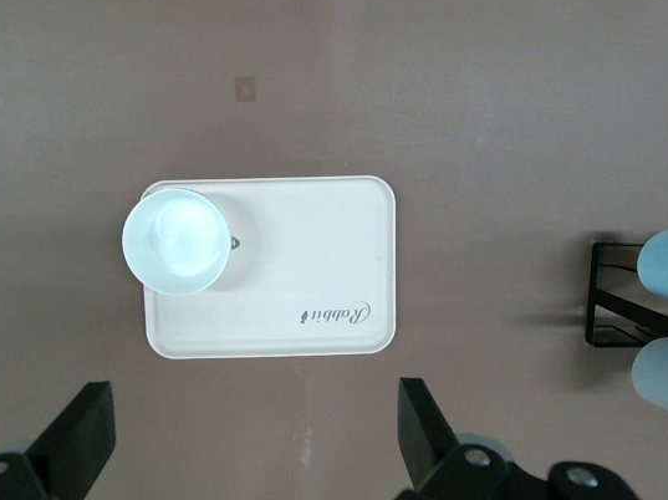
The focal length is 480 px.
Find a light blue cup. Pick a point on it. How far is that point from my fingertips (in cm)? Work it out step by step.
Where the fingertips would meet: pixel (258, 389), depth ~ 16.4 cm
Light blue cup: pixel (659, 266), depth ~ 48.9 cm
Ahead = object depth - fingertip depth = 48.9 - 16.4 = 32.5 cm
Right of the fingertips ~ 39.1 cm
Down from the fingertips ~ -0.1 cm
Total distance = sqrt(ahead**2 + right**2 + down**2) = sqrt(32.5**2 + 39.1**2 + (-0.1)**2) = 50.8 cm
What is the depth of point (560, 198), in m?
0.586
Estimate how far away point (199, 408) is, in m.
0.605
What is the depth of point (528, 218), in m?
0.587
